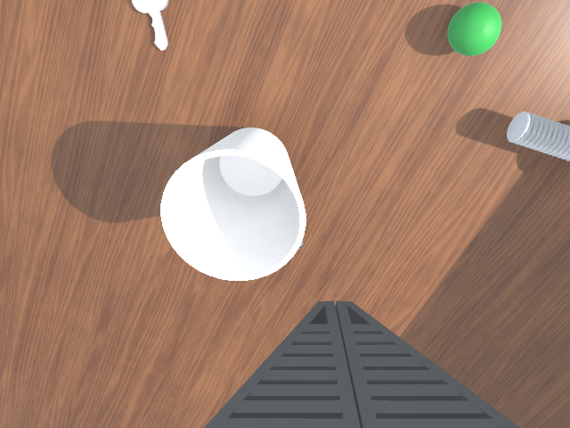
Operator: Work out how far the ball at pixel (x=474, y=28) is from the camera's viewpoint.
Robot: 22.1 centimeters.
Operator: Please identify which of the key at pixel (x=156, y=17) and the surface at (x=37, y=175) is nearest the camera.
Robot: The key at pixel (x=156, y=17).
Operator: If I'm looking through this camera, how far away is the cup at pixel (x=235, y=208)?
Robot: 27.5 centimeters.
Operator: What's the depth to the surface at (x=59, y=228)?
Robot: 31.5 centimeters.
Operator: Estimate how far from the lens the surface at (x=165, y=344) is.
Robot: 36.1 centimeters.
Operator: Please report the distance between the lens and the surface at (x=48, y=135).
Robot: 28.4 centimeters.
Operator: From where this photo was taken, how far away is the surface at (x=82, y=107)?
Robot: 27.5 centimeters.
